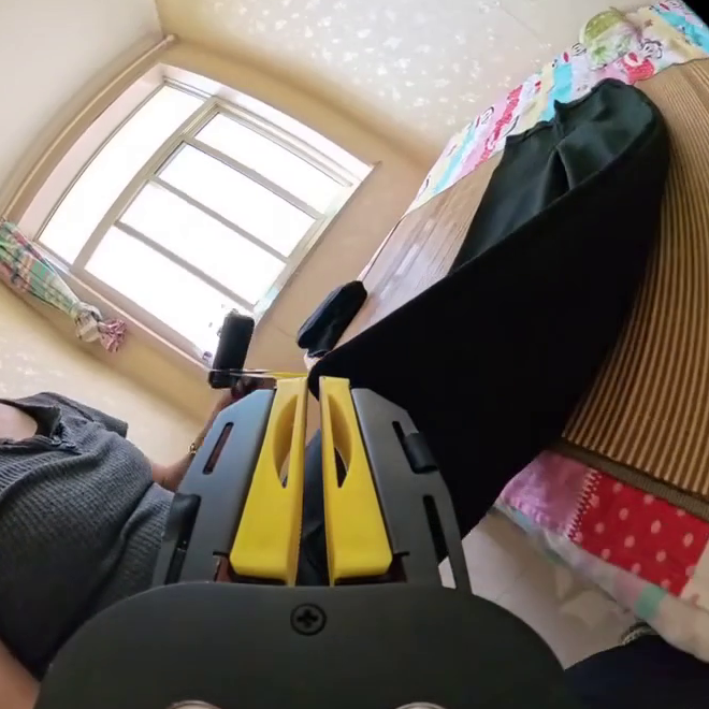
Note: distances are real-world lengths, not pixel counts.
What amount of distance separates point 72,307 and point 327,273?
65.97 inches

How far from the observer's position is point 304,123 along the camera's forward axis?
1.812m

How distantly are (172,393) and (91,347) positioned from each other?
0.654m

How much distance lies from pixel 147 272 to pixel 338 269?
52.89 inches

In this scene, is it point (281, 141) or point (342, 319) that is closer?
point (342, 319)

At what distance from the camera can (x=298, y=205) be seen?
6.568 ft

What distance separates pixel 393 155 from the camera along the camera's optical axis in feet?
6.512

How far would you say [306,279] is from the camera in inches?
74.65

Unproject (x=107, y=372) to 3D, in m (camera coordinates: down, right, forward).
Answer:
(0.070, -1.506, 1.436)

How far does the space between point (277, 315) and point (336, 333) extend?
0.899 metres

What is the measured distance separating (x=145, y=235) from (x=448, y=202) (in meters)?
1.982

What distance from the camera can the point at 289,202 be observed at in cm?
198.7

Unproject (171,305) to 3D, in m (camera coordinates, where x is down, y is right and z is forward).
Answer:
(-0.368, -1.241, 1.800)

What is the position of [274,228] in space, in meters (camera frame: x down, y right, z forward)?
(-0.903, -0.538, 1.979)

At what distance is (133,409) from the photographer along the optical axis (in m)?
1.279

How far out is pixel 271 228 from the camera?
1.974 meters

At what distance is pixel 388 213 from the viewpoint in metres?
1.999

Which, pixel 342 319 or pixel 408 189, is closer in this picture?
pixel 342 319

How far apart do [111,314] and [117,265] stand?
1.393ft

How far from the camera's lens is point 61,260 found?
5.017 feet

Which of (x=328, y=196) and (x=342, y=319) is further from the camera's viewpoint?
(x=328, y=196)
